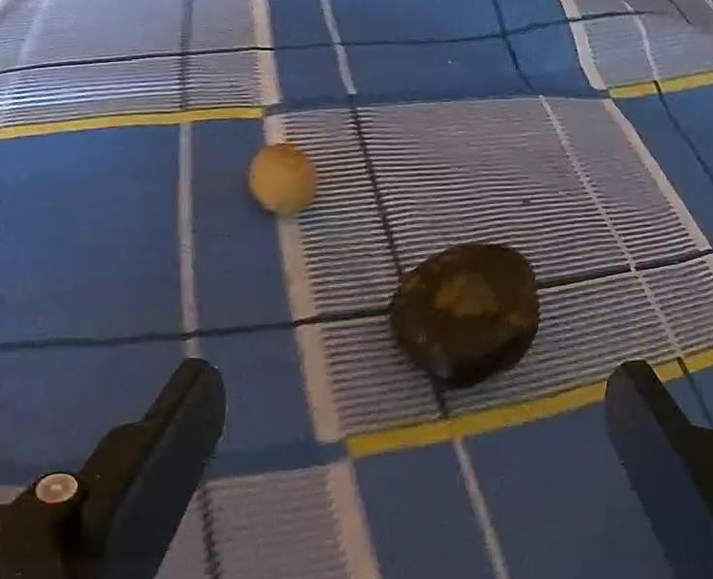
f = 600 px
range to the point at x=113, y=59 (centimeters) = 26.7
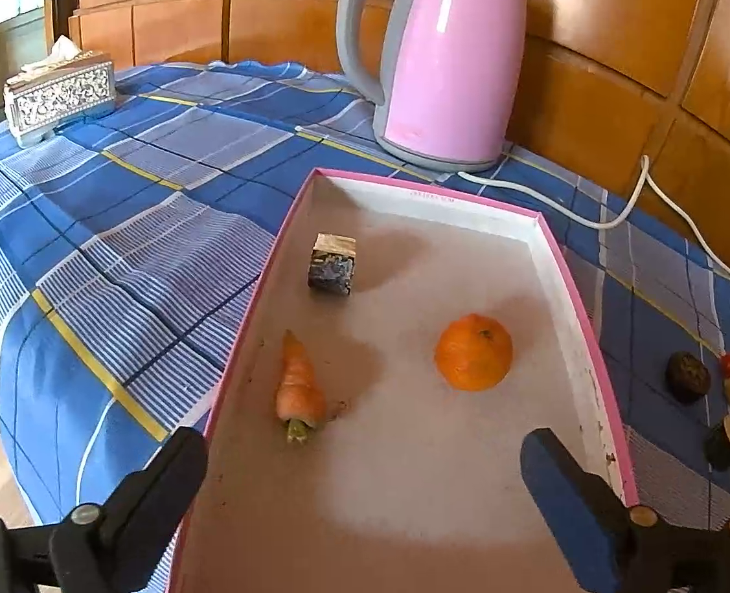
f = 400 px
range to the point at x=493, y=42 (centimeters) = 29.7
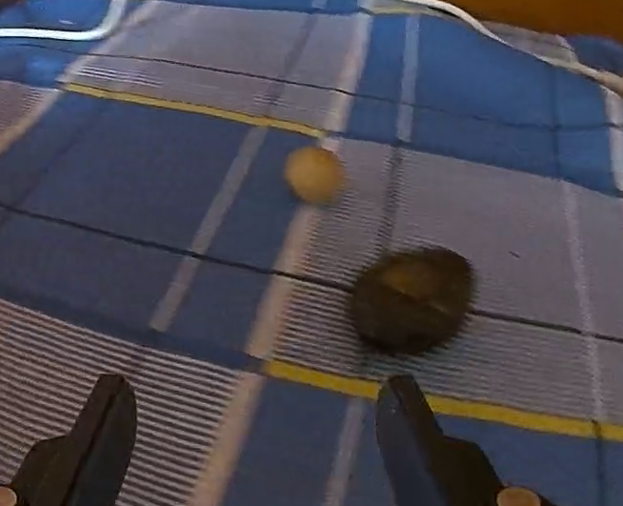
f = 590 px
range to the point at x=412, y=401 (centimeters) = 10.5
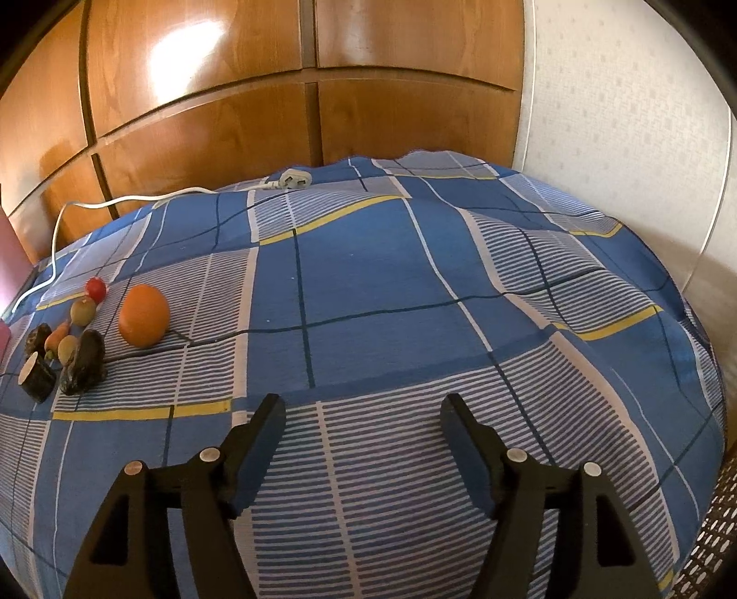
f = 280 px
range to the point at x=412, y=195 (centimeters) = 29.5
